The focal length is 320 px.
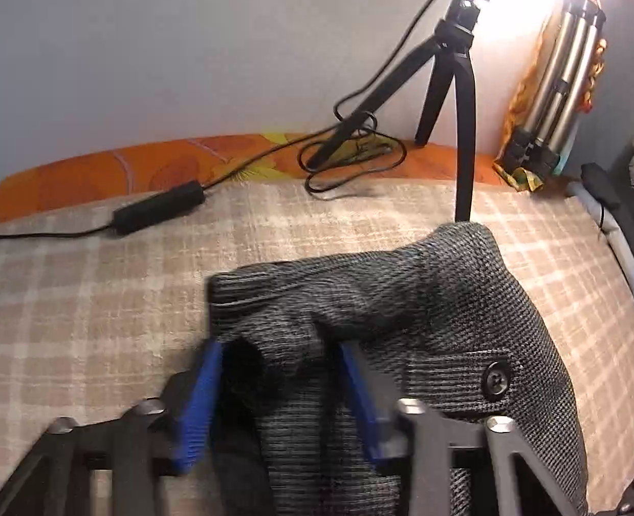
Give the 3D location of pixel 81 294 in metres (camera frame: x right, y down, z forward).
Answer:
(-0.144, 0.022, 0.154)

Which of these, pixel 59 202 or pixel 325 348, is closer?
pixel 325 348

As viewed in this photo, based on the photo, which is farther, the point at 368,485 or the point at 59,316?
the point at 59,316

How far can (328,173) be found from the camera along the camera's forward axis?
0.857 feet

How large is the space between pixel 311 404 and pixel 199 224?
0.143 m

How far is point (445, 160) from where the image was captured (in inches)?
13.25

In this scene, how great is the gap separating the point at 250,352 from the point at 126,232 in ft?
0.459

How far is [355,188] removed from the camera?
0.835 ft

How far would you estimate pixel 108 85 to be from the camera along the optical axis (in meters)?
0.202

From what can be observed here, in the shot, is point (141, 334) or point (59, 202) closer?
point (141, 334)

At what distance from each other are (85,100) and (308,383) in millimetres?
295

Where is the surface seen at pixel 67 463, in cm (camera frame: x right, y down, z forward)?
(-5.7, 4.9, 4.4)

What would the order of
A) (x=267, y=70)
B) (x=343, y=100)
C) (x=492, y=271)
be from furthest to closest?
(x=343, y=100) > (x=267, y=70) > (x=492, y=271)

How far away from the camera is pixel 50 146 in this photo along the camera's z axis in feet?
0.716

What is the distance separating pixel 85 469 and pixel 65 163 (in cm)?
30.6

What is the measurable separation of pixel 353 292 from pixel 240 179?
153 millimetres

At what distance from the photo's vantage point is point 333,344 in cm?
12.0

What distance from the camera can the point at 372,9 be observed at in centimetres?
21.5

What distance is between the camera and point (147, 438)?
2.33 inches

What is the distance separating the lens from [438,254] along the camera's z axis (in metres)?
0.136

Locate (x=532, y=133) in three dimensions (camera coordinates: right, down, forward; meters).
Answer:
(0.286, -0.161, 0.317)

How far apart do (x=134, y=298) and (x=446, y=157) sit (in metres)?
0.352

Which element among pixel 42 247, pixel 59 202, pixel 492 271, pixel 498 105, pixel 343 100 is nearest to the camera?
pixel 492 271
